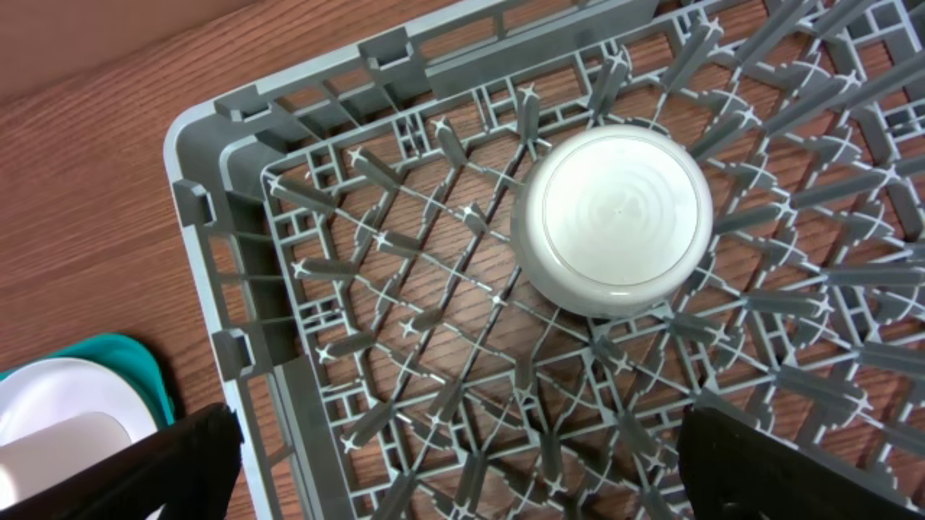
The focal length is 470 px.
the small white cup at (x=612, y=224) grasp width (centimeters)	11.1
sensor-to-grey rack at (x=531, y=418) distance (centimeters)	33.4
